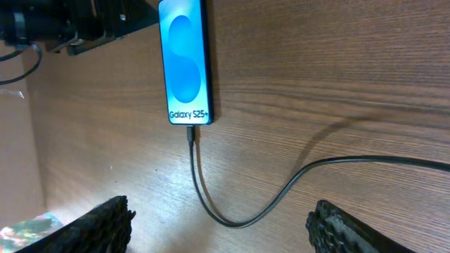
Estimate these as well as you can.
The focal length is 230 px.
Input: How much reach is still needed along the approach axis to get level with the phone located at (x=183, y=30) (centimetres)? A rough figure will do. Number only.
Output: 22
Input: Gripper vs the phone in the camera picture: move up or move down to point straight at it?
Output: up
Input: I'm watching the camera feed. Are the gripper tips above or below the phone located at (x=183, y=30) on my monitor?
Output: below
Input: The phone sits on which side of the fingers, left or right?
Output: left
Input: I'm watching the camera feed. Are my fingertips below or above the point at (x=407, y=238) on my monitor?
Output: above
